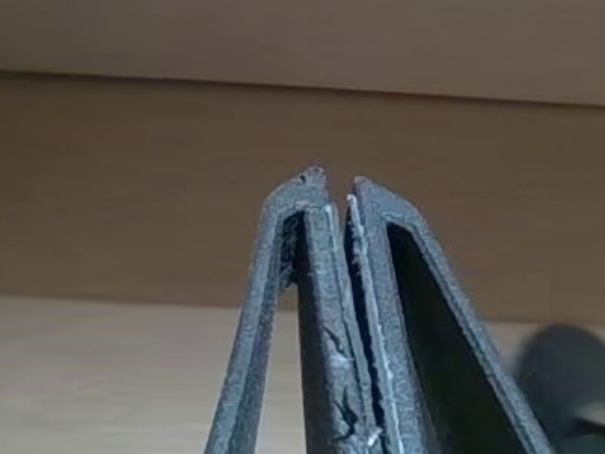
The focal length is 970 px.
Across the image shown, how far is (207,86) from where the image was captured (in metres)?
1.256

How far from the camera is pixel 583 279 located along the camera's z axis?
105.0 centimetres

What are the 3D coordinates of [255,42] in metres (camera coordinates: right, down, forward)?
(-0.059, -0.231, 1.226)

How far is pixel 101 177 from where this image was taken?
3.666 ft

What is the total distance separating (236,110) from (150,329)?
36.6 centimetres

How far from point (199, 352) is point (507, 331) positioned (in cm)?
29.7

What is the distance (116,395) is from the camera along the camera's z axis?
900 millimetres

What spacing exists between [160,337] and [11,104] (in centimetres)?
42.4

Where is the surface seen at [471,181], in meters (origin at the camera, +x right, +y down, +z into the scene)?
(0.197, -0.054, 1.154)

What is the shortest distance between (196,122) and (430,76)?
30.4 cm

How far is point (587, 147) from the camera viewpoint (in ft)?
3.988

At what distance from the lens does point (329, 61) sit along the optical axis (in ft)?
4.072

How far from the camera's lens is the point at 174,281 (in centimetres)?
101.1

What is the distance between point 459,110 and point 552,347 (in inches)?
16.13

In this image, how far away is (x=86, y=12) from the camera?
3.937ft

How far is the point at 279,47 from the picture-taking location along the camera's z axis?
4.032ft

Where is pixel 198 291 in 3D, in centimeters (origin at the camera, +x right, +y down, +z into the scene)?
(-10.8, 6.6, 100.3)
